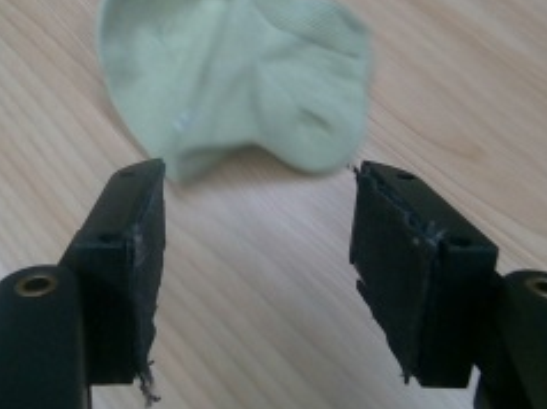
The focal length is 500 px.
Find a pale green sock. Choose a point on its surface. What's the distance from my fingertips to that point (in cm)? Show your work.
Where the fingertips would meet: at (249, 217), depth ~ 11.2 cm
Pale green sock: at (237, 60), depth ~ 20.2 cm
Forward = object depth - fingertip depth = 20.2 - 11.2 = 9.0 cm
Right of the fingertips ~ 0.2 cm
Down from the fingertips ~ -5.7 cm
Total distance = sqrt(forward**2 + right**2 + down**2) = sqrt(9.0**2 + 0.2**2 + (-5.7)**2) = 10.7 cm
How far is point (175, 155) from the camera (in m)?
0.193
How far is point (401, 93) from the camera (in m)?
0.215
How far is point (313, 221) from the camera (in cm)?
19.1
